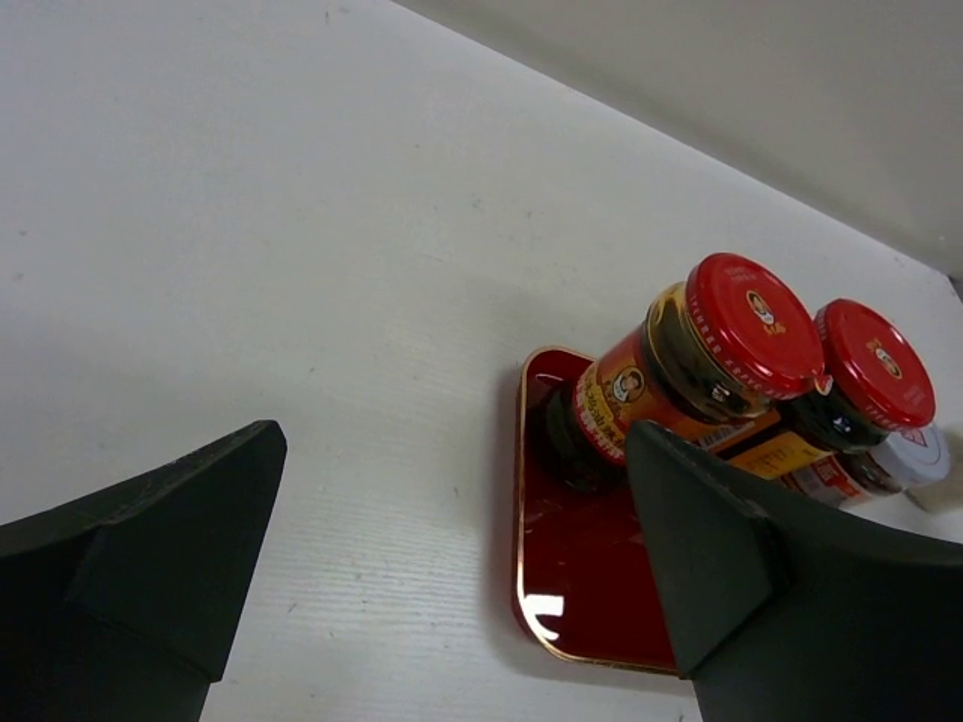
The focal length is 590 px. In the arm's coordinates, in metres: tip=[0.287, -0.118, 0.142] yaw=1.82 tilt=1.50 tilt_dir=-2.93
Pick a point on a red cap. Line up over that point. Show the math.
Red cap: pixel (877, 369)
Spot straight below the gripper: (321, 568)
Offset right in the picture ≈ 0.196 m
Offset up in the picture ≈ 0.072 m
Picture right, in the arm's axes = (cos(yaw), sin(yaw)) = (cos(1.82), sin(1.82)) = (-0.247, 0.969)
Picture up, in the arm's axes = (-sin(yaw), cos(yaw)) = (-0.969, -0.247)
Move = offset right × picture right + offset up × picture up = 0.196 × (-0.247, 0.969) + 0.072 × (-0.969, -0.247) = (-0.118, 0.172) m
Target = tip + move = (0.287, -0.118) + (-0.118, 0.172) = (0.169, 0.054) m
Distance to move = √((-0.118)² + 0.172²) = 0.209 m
Already lined up (within 0.02 m)? 0.209 ≥ 0.02, so no
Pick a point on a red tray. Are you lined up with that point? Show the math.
Red tray: pixel (587, 600)
Spot straight below the gripper: (321, 568)
Offset right in the picture ≈ 0.131 m
Offset up in the picture ≈ -0.001 m
Picture right, in the arm's axes = (cos(yaw), sin(yaw)) = (cos(1.82), sin(1.82)) = (-0.247, 0.969)
Picture up, in the arm's axes = (-sin(yaw), cos(yaw)) = (-0.969, -0.247)
Move = offset right × picture right + offset up × picture up = 0.131 × (-0.247, 0.969) + (-0.001) × (-0.969, -0.247) = (-0.031, 0.127) m
Target = tip + move = (0.287, -0.118) + (-0.031, 0.127) = (0.256, 0.009) m
Distance to move = √((-0.031)² + 0.127²) = 0.131 m
Lined up (within 0.02 m)? 0.131 ≥ 0.02, so no
